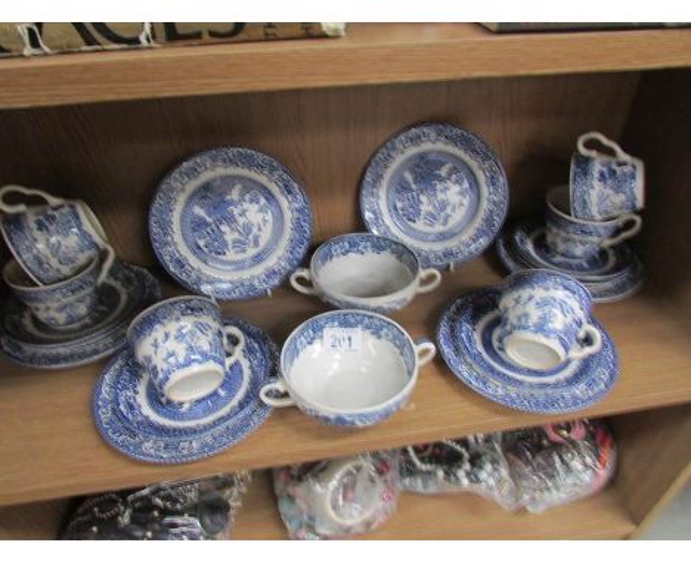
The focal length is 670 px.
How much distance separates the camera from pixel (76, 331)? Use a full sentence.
The scene depth at pixel (76, 331) is 625 mm.
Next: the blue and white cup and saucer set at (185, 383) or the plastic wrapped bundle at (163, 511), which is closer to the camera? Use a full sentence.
Between the plastic wrapped bundle at (163, 511) and the blue and white cup and saucer set at (185, 383), the nearer to the camera turns out to be the blue and white cup and saucer set.
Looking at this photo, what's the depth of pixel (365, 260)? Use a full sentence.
Seen from the camera, pixel (365, 260) lies at a depth of 687 mm.
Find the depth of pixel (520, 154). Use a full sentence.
The camera sees pixel (520, 154) at a depth of 726 mm.
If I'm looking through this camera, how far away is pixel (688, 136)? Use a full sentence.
Measured from the camera, pixel (688, 136) is 625 mm away.
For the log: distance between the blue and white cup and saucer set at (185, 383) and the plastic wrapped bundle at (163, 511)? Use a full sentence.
The Euclidean distance from the blue and white cup and saucer set at (185, 383) to the plastic wrapped bundle at (163, 511) measures 227 mm.
